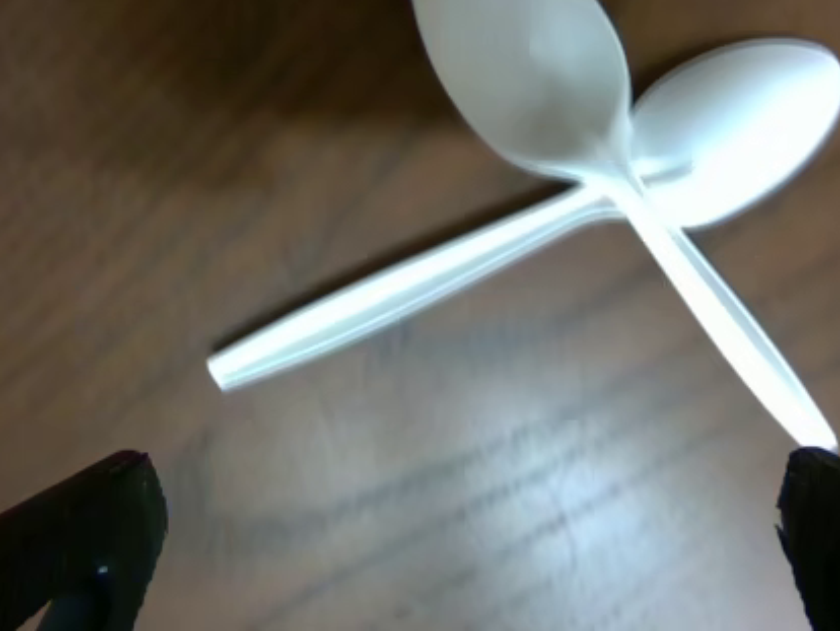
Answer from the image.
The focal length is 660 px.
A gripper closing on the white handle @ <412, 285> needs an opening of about 1.2 cm.
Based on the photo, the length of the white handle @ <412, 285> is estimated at 10.6 cm.
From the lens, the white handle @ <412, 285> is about 16.3 cm away.
